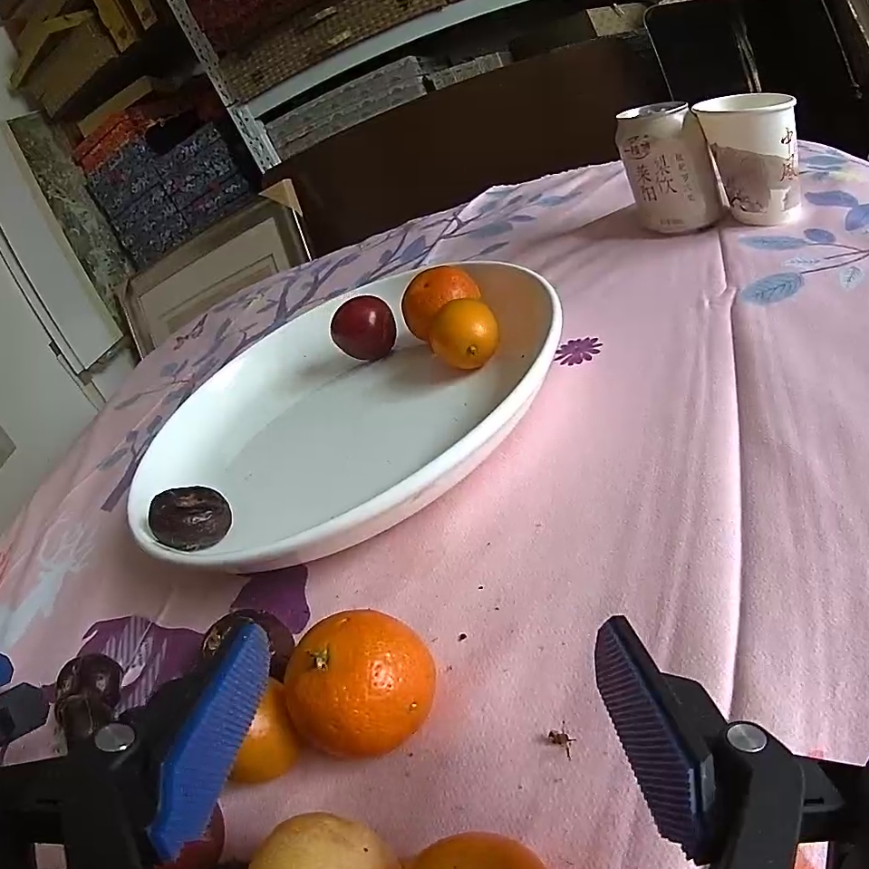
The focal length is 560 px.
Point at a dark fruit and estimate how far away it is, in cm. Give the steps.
Position in the image: (362, 328)
Edges: (363, 295), (363, 360)
Apparent span = 360 − 295 = 65 px
Real span ≈ 4.0 cm
Depth = focal length × real span ÷ apparent span = 560 × 4.0 ÷ 65 = 34.5 cm
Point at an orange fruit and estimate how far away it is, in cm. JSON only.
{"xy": [357, 676], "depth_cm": 13.9}
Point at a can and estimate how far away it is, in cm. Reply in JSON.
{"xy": [659, 140], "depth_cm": 29.2}
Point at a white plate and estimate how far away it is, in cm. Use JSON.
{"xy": [322, 447], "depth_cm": 29.2}
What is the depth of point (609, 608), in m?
0.162
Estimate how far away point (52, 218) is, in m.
1.184
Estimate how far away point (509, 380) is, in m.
0.261
